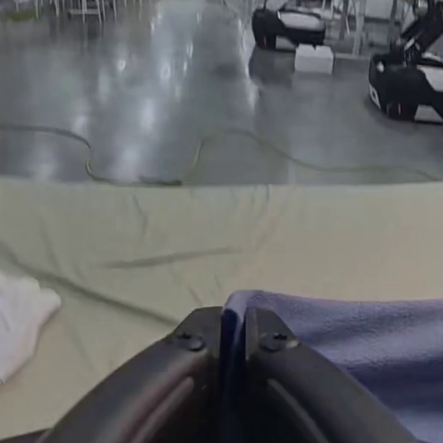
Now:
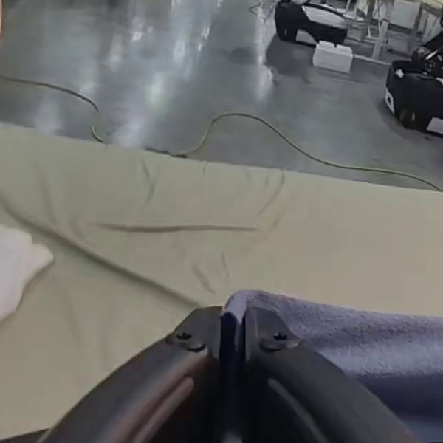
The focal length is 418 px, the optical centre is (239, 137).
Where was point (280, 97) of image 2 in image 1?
[267, 108]
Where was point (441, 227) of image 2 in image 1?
[427, 220]
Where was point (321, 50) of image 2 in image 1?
[301, 54]
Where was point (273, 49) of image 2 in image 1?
[255, 59]
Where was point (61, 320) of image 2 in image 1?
[75, 357]
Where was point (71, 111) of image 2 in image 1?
[65, 151]
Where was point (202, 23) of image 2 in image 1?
[184, 43]
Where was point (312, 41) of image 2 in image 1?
[292, 47]
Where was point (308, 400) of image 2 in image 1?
on the gripper
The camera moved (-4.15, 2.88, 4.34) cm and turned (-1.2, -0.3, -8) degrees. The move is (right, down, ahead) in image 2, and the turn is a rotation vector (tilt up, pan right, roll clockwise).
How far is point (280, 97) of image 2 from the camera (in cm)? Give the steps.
Same point in image 1: (267, 108)
Lens distortion: small
With the camera's turn undone = (267, 108) rotated by (1.2, 0.3, 8) degrees = (274, 104)
Shift in y = 104 − 97 = 7 px, too small to triangulate
Depth ≈ 262.4 cm
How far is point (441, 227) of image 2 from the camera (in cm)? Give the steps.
Same point in image 1: (427, 220)
Lens distortion: too large to triangulate
Depth ≈ 83.6 cm
